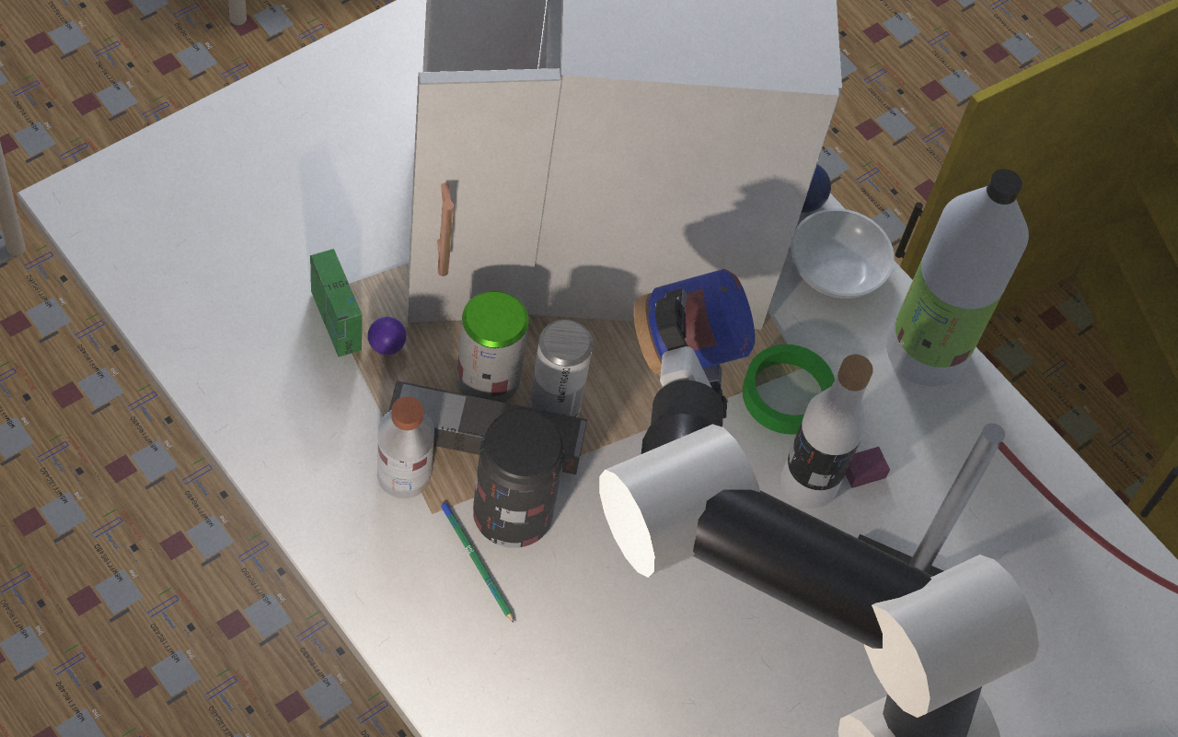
Tell me the distance from the viewpoint to the ball located at <386, 335>.
Answer: The camera is separated from the ball located at <386, 335> by 2.11m.
Work out how far the box located at <336, 302> is from the camera's viewpoint.
Answer: Seen from the camera, the box located at <336, 302> lies at a depth of 2.09m.
Checking: how far is the ball located at <386, 335> from the surface at <682, 247>?
Answer: As the crow flies, the ball located at <386, 335> to the surface at <682, 247> is 0.32m.
Of the surface at <682, 247> and the surface at <1161, 438>, which has the smaller depth?
Answer: Of the two, the surface at <682, 247> and the surface at <1161, 438>, the one nearest the camera is the surface at <682, 247>.
